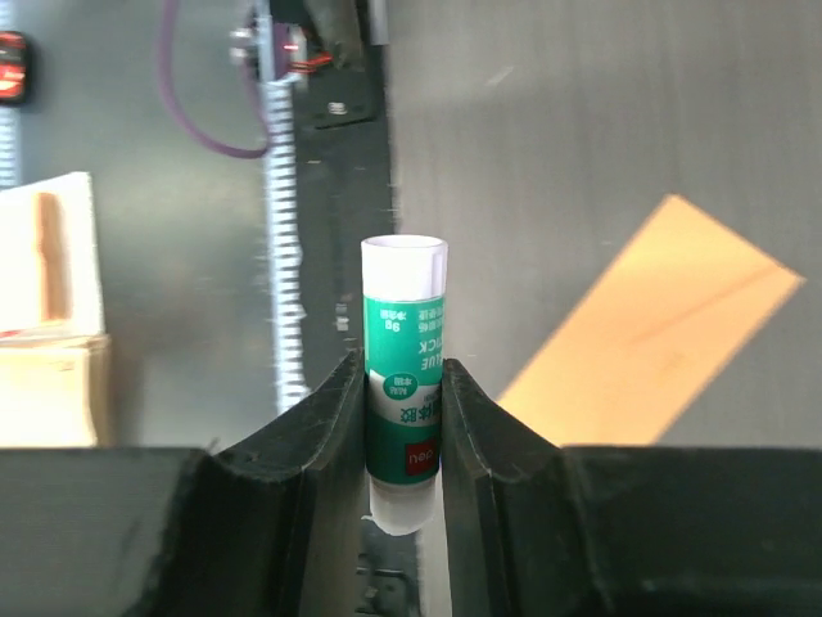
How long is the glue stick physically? 3.0 inches.
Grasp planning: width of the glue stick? 0.7 inches.
